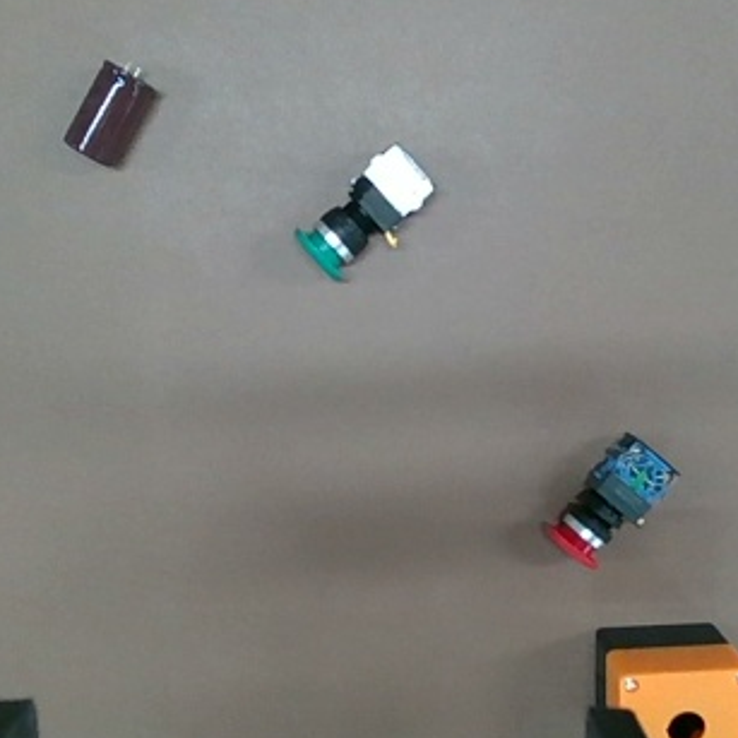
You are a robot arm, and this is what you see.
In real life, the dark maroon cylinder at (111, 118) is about 5 centimetres long.
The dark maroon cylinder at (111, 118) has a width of 3 centimetres.
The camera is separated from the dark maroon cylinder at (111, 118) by 51 centimetres.
